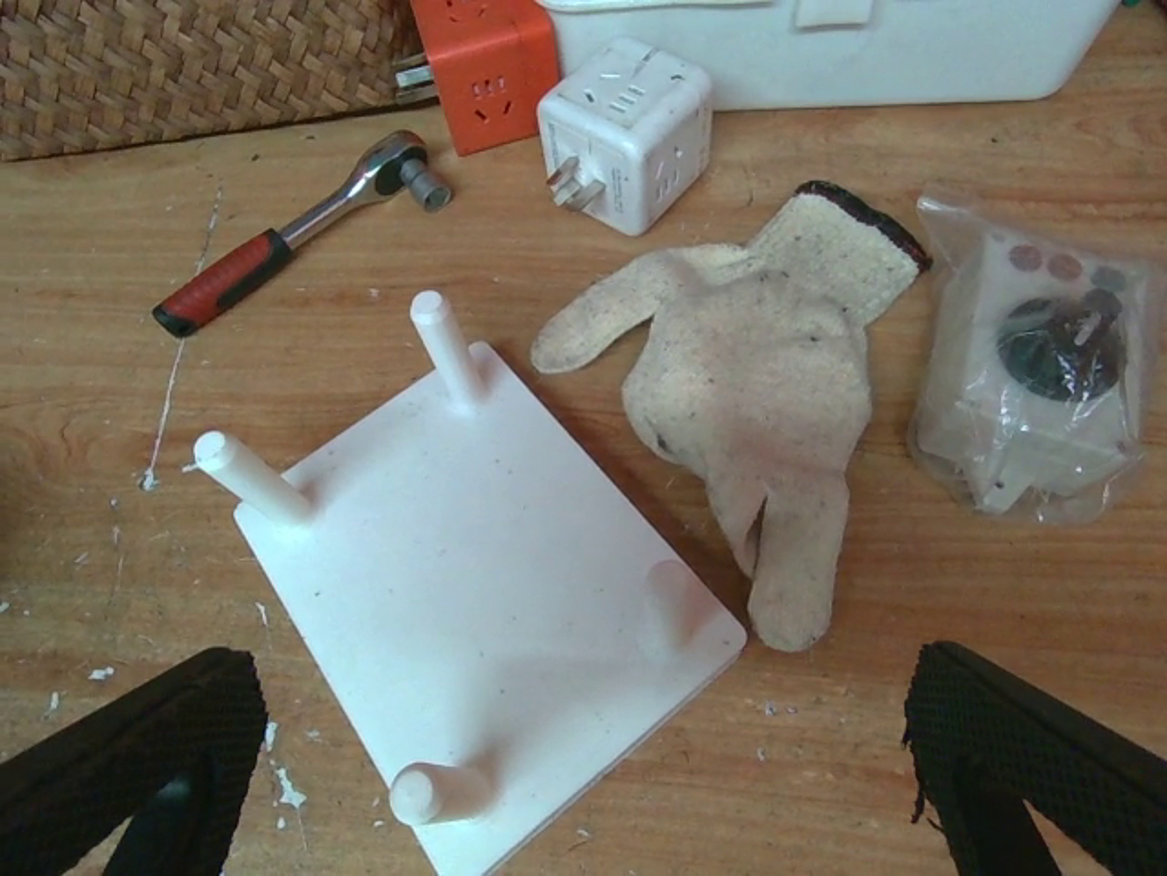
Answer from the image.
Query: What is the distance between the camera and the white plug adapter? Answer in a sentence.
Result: Looking through the camera, the white plug adapter is about 29.0 centimetres away.
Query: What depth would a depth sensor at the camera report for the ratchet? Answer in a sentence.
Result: The z-distance from the camera to the ratchet is 32.9 centimetres.
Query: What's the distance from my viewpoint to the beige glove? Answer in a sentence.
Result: Looking through the camera, the beige glove is about 26.3 centimetres away.
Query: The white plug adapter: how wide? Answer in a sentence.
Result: The physical width of the white plug adapter comes out to 8.2 centimetres.
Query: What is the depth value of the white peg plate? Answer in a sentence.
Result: The white peg plate sits 24.8 centimetres from the camera.
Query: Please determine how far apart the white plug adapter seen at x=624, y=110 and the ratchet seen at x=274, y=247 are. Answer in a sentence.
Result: The actual distance between the white plug adapter and the ratchet is close to 17.2 centimetres.
